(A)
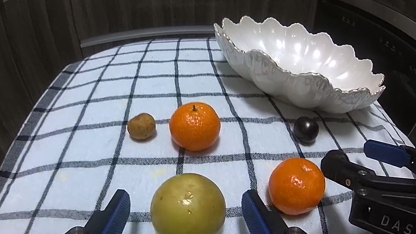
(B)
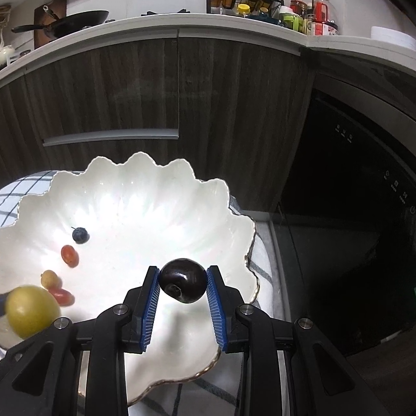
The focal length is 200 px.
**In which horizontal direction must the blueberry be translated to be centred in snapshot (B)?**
right

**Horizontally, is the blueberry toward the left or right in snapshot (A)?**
right

